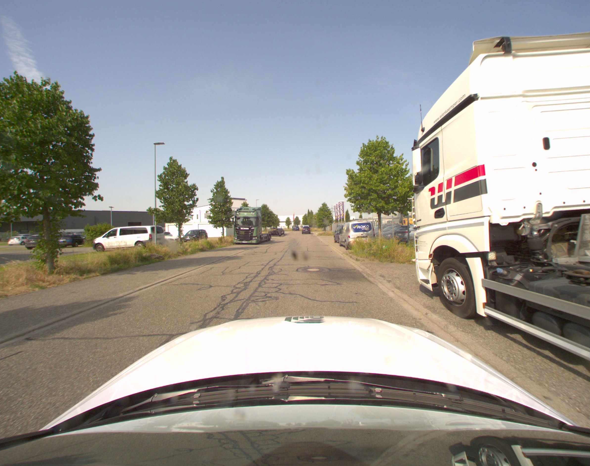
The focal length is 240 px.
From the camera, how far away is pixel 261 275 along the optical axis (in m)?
7.59

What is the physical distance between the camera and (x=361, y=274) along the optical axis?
24.4 ft

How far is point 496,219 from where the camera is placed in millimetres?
3070

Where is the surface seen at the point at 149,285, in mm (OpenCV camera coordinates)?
(-4233, 1484, 7125)

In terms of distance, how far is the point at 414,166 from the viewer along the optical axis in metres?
4.48

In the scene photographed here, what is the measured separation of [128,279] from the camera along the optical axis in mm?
7844

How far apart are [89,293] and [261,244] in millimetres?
18297

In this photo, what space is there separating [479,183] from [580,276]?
4.70 ft

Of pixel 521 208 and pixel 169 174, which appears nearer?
pixel 521 208

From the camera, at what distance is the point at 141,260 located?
11243 millimetres

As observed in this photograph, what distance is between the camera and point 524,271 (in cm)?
287

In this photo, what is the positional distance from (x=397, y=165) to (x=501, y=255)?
6.31 meters

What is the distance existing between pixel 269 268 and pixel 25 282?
684 centimetres

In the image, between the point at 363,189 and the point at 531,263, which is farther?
the point at 363,189

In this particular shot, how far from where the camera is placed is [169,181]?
1443 cm

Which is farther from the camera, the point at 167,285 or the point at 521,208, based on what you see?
the point at 167,285

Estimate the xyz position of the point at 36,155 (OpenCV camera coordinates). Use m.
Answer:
(-7.28, -2.16, 6.87)

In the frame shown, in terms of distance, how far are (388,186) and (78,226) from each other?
3879 inches

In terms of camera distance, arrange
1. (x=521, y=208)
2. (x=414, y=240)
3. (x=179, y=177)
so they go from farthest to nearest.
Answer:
(x=179, y=177) → (x=414, y=240) → (x=521, y=208)

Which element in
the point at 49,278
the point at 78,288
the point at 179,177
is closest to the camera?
the point at 78,288

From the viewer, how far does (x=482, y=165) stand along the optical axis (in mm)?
3071

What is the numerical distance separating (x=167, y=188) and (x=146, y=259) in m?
4.91

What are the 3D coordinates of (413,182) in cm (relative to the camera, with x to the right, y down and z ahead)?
(235, -98, 464)
